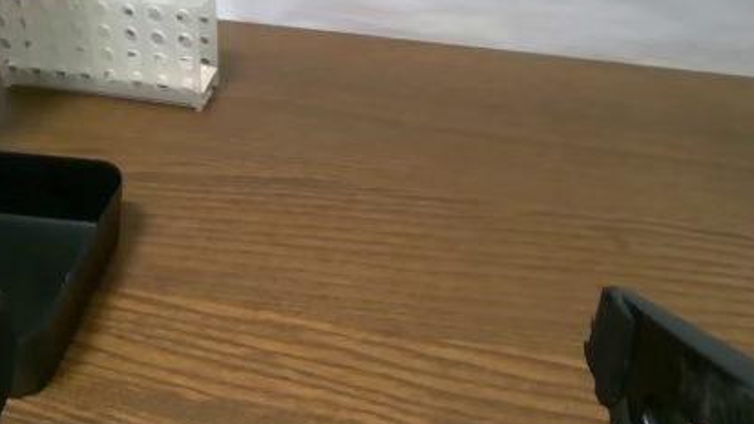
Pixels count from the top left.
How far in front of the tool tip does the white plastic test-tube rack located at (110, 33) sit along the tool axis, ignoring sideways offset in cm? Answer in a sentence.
The fingertips would draw level with the white plastic test-tube rack after a forward move of 38.1 centimetres.
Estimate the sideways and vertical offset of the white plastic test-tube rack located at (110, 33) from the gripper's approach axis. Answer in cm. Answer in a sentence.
Aligning the claw with the white plastic test-tube rack located at (110, 33) in gripper coordinates takes 15.8 centimetres to the left and 7.7 centimetres down.
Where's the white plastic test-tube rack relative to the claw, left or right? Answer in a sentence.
To center on the white plastic test-tube rack, the arm must translate left.
